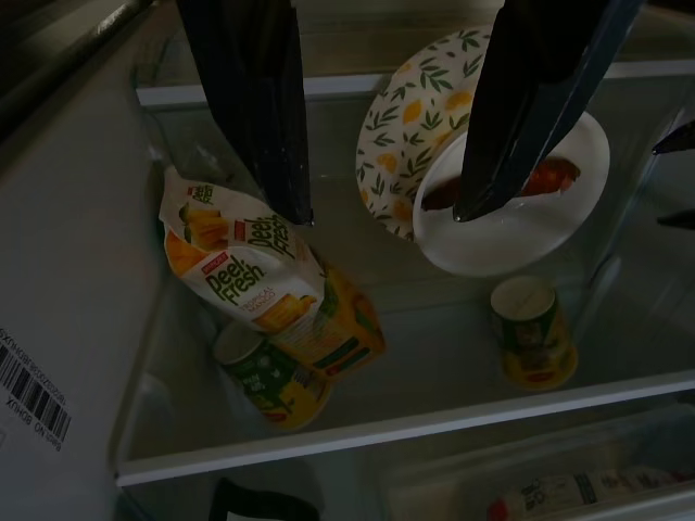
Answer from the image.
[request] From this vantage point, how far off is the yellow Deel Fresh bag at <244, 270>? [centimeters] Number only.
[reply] 22.0
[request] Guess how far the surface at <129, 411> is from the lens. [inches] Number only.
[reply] 6.5
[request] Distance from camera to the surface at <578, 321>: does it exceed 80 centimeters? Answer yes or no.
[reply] no
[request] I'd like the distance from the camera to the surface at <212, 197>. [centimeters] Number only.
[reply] 22.4
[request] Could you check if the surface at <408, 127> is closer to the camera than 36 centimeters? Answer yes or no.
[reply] yes
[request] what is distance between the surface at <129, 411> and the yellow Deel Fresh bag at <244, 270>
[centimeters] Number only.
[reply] 8.3
